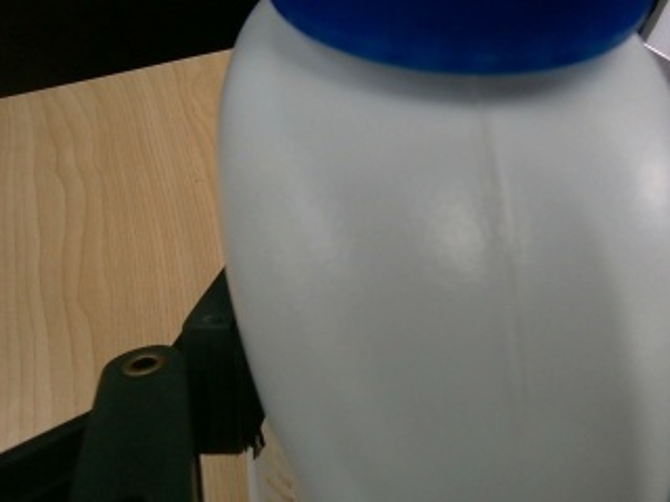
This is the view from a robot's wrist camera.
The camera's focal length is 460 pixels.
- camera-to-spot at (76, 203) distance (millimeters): 333
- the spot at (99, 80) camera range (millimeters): 434
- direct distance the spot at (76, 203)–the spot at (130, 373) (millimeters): 307
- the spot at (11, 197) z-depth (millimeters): 341
